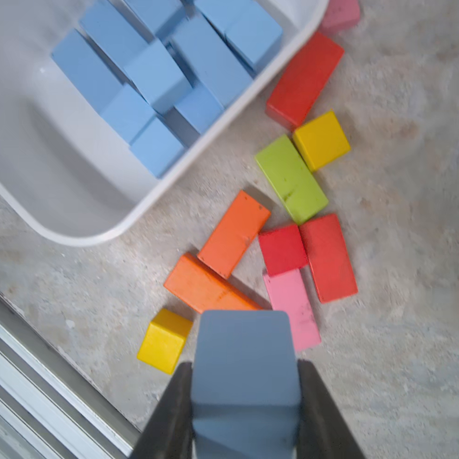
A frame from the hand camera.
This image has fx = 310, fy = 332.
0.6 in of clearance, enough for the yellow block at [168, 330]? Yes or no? no
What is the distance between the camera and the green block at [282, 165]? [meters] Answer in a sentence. The green block at [282, 165] appears at a camera distance of 0.239 m.
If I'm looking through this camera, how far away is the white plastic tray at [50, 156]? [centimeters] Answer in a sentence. The range from the camera to the white plastic tray at [50, 156] is 24.8 cm.
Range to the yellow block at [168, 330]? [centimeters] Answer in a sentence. The yellow block at [168, 330] appears at a camera distance of 23.4 cm.
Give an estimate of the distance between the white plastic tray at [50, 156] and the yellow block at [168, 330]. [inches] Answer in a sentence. Going straight from the white plastic tray at [50, 156] to the yellow block at [168, 330] covers 6.2 in.
